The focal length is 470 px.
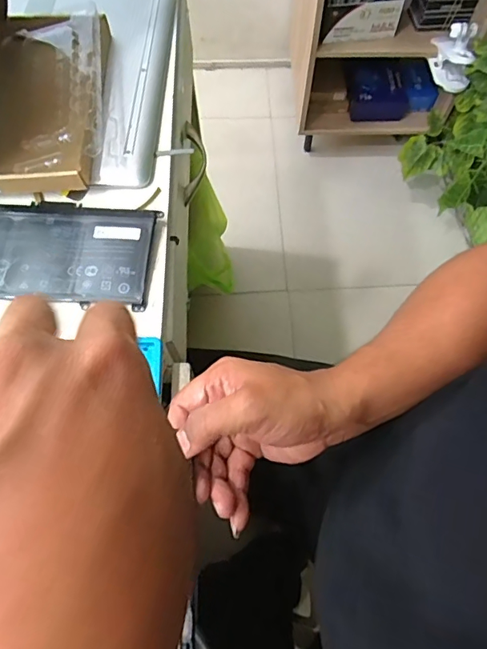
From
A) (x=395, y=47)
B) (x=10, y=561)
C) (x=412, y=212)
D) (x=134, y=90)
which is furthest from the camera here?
(x=412, y=212)

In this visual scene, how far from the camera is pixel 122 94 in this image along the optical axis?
47.5cm

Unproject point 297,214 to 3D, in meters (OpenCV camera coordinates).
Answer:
(0.155, -0.321, 1.296)

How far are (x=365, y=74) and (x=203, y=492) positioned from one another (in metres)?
1.183

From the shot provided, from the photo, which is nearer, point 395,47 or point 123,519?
point 123,519

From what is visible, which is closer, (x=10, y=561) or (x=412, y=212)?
(x=10, y=561)

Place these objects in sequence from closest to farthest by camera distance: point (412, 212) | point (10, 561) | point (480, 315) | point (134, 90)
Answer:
point (10, 561), point (480, 315), point (134, 90), point (412, 212)

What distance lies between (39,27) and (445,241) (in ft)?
3.572

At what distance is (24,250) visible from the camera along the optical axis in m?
0.417

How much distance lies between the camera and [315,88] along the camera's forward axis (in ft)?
3.899

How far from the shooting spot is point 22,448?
0.375 ft

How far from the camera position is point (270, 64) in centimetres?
150.8

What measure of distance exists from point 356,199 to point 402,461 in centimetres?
109.5

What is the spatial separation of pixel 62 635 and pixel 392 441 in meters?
0.293

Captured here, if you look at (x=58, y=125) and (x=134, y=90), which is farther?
(x=134, y=90)

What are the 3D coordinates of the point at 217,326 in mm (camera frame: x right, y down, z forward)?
(-60, -8, 1158)

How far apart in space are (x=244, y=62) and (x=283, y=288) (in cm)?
88.6

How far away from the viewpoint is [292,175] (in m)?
1.345

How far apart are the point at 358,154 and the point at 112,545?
1.391 m

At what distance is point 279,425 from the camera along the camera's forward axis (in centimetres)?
33.5

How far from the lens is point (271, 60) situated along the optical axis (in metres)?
1.511

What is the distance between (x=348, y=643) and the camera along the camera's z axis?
348 mm

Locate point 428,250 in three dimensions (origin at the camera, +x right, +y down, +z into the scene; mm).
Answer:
(501, -210, 1240)
